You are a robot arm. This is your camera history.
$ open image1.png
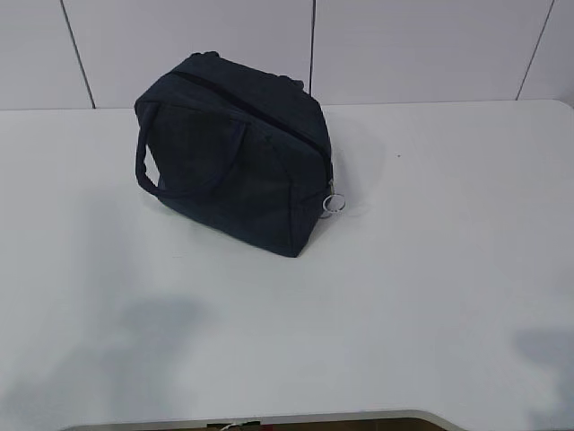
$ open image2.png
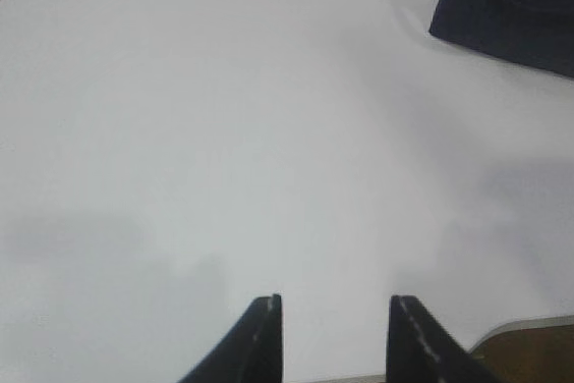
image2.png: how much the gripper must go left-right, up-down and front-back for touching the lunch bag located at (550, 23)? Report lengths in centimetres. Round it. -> It needs 18 cm to the right, 6 cm up and 35 cm forward.
